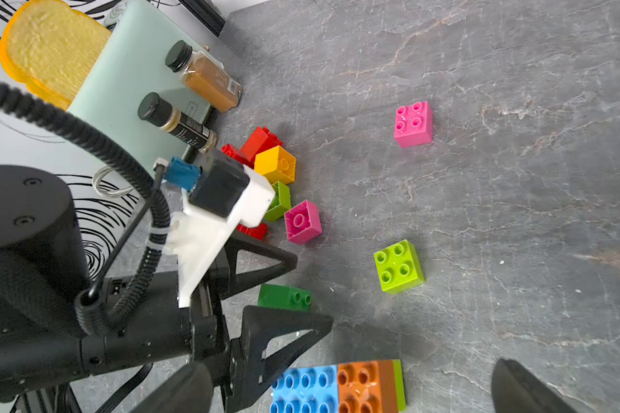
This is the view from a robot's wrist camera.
Were the photo printed and hung upside down on a wall, which of the green brick at (399, 271) or the orange brick at (366, 380) would be seen nearer the floor?
the green brick
If you rotated this photo by 180 degrees, would the green brick at (399, 271) be the higher of the two, compared with the orange brick at (366, 380)?
no
